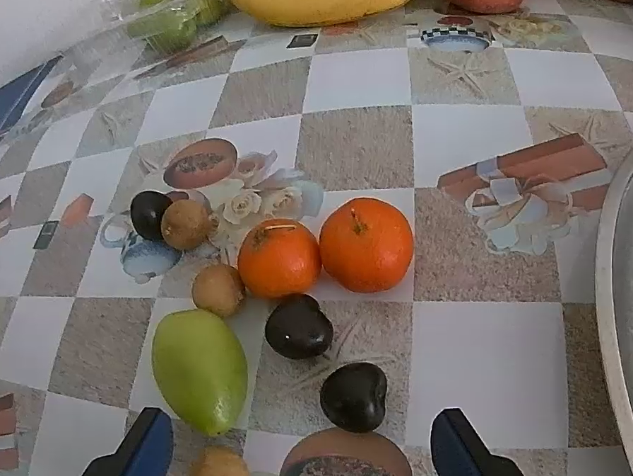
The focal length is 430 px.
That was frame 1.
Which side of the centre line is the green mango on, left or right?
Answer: Left
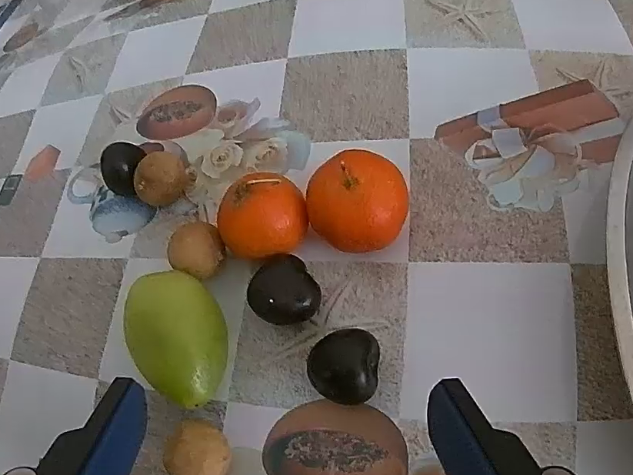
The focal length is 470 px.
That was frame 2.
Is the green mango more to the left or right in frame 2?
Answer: Left
